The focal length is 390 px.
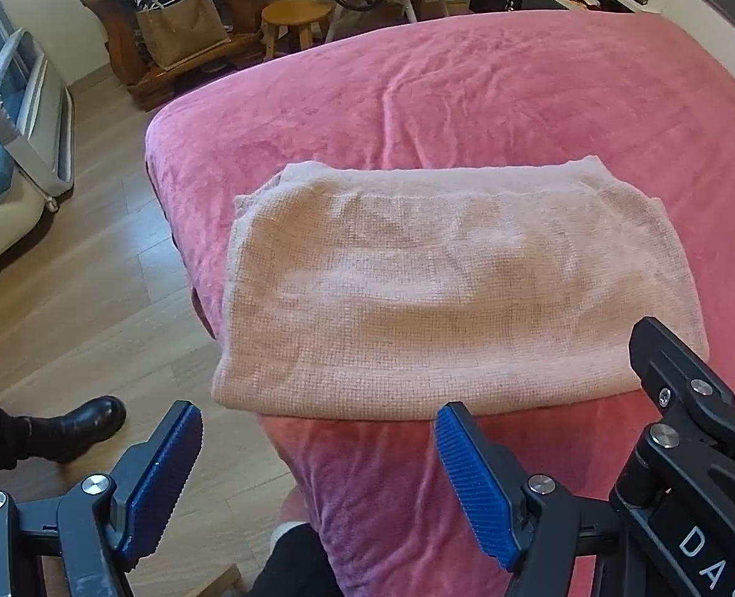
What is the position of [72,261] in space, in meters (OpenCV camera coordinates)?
(-0.843, -0.112, 0.869)

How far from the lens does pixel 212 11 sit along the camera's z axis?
854 mm

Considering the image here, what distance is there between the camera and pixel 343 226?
0.335m

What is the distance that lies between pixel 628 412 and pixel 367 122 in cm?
42.2

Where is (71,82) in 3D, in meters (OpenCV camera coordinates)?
(-1.265, -0.986, 1.124)

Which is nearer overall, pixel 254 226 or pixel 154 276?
pixel 254 226

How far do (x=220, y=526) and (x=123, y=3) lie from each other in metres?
1.412

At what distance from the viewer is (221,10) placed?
89.9cm

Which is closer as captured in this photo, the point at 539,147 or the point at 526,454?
the point at 526,454

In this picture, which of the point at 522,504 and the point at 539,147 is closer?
the point at 522,504

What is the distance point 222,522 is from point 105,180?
3.509 ft

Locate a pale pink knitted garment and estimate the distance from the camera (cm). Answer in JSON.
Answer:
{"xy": [454, 286], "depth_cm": 30.9}

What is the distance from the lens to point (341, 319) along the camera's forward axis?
0.305 meters

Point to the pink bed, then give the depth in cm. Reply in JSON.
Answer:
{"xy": [505, 92], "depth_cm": 46.2}

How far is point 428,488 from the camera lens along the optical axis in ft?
0.921

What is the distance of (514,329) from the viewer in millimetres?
308

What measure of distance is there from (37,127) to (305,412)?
1.231 meters

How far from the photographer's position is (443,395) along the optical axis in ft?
0.939

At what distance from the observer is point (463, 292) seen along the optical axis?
30.8 centimetres
